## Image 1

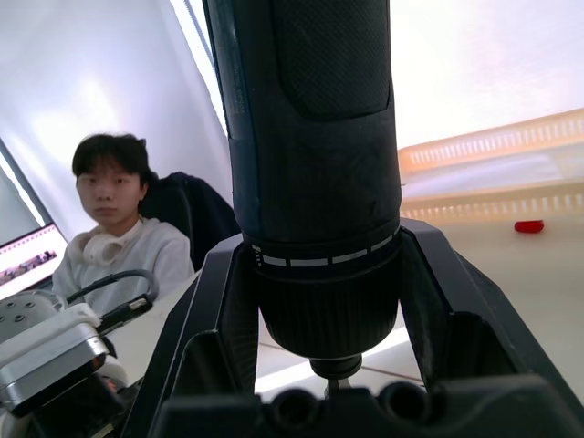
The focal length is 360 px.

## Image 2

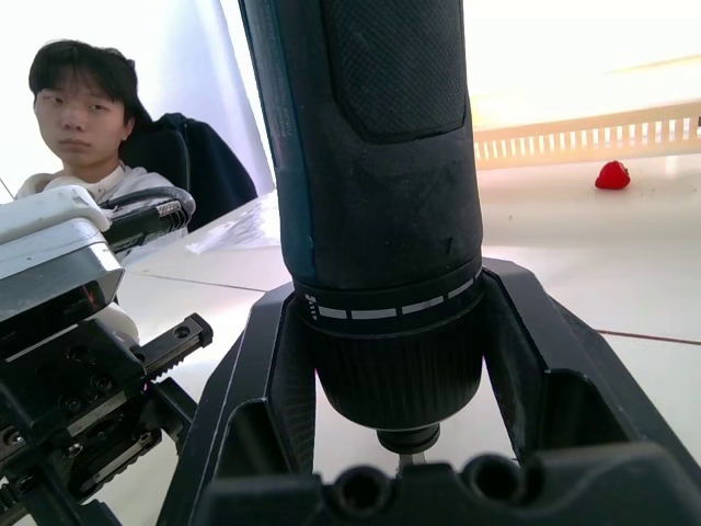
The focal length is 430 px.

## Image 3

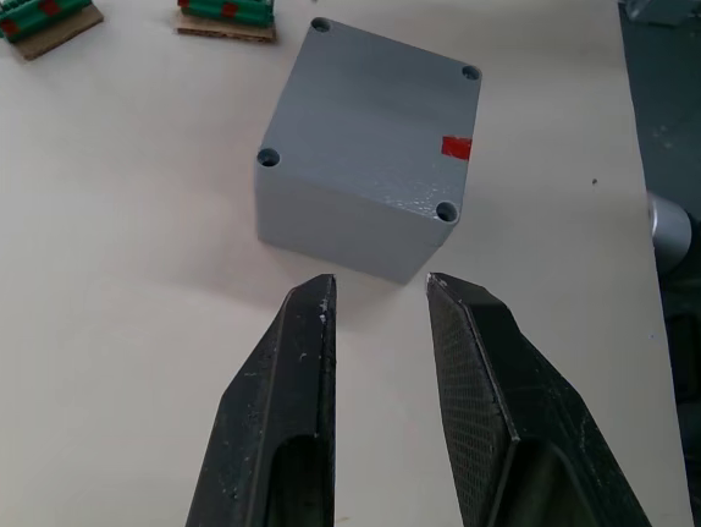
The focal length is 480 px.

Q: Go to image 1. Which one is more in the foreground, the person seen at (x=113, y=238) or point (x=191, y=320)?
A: point (x=191, y=320)
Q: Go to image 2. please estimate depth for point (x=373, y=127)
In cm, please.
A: 6.5 centimetres
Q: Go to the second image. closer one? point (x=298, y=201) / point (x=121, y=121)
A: point (x=298, y=201)
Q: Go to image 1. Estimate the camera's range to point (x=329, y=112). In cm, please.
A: 6.4 centimetres
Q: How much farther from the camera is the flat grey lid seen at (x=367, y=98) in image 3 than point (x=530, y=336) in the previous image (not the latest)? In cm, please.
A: 11.4 centimetres
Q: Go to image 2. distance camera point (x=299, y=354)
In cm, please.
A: 7.9 centimetres
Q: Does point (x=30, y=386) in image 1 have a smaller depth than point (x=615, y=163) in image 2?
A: yes
